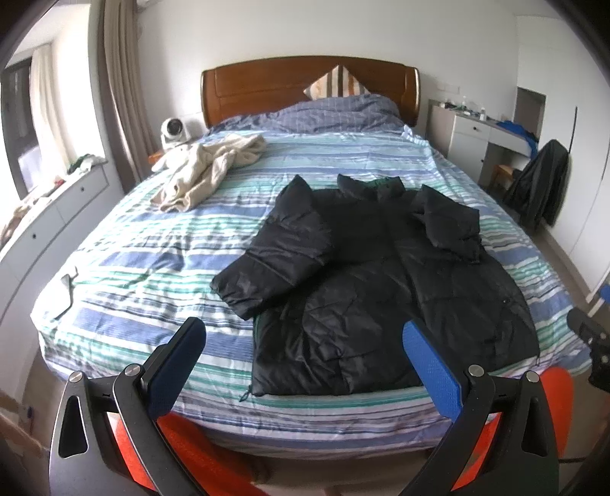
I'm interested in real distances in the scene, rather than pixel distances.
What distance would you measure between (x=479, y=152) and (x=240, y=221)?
1.973 m

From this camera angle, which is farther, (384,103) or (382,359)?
(384,103)

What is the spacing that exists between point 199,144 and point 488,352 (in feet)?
3.716

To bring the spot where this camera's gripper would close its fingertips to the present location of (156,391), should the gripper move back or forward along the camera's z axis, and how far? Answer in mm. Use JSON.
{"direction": "back", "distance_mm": 70}

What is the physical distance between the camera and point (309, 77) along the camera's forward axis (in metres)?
1.431

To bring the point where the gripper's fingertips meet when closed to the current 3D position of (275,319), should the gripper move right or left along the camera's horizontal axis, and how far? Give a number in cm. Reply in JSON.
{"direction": "left", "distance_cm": 4.0}

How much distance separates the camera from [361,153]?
1.016 meters

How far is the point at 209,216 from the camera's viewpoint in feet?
1.947

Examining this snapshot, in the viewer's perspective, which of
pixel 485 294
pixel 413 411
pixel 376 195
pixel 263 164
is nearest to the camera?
pixel 413 411

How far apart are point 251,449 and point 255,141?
3.638 feet

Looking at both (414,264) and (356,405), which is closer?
(356,405)

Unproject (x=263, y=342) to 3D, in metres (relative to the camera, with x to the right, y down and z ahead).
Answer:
(-0.051, 0.117, 0.286)

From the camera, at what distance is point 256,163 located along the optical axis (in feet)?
3.050

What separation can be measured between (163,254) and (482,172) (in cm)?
236.0

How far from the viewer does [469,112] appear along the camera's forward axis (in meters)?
1.431

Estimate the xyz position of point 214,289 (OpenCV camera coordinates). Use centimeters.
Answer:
(-14.7, 6.2, 36.8)

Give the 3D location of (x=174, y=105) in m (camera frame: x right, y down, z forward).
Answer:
(-1.192, -1.354, 1.624)

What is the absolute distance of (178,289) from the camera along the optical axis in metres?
0.411

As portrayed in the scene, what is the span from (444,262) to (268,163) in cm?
77.2

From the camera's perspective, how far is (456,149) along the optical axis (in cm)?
144.3

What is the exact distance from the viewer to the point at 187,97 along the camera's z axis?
5.208 ft

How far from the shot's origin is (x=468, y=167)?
5.000ft

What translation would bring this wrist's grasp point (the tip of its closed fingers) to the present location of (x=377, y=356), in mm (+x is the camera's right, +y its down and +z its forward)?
(91, 92, 127)

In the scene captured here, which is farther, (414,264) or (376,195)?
(376,195)

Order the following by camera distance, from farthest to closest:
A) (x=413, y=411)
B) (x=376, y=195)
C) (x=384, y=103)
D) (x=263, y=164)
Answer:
(x=384, y=103) > (x=263, y=164) > (x=376, y=195) > (x=413, y=411)

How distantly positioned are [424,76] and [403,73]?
256 mm

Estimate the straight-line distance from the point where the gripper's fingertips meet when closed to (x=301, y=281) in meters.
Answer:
0.232
